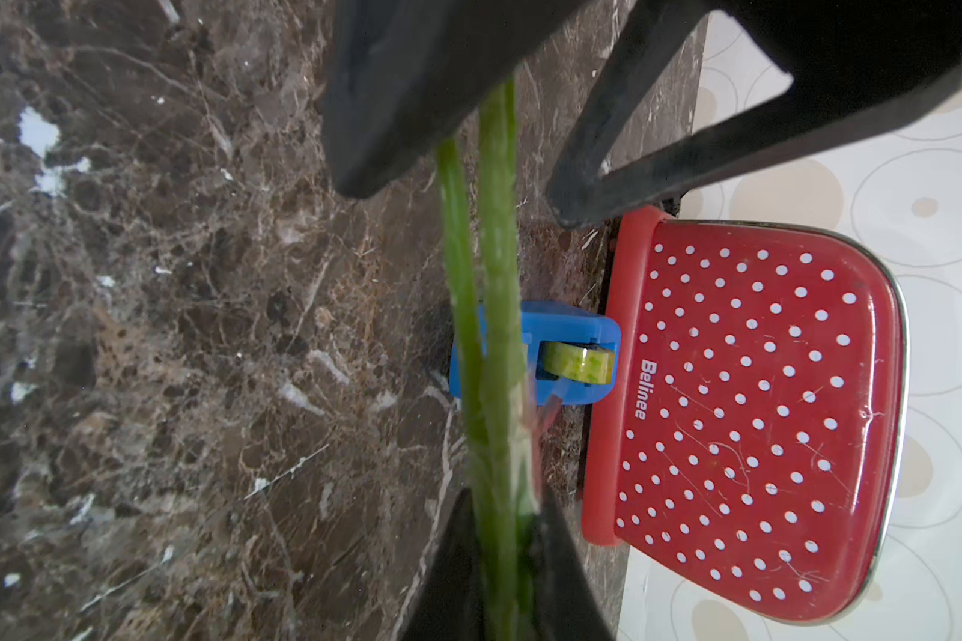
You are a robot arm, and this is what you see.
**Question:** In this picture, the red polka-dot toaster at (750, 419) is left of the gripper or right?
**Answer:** Right

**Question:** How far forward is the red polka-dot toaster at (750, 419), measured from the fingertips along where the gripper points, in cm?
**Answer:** ~13.9 cm

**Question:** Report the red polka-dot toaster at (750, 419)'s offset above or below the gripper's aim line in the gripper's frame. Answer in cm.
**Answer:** Down 11.0 cm

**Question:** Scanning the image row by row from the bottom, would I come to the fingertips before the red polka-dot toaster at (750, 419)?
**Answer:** Yes

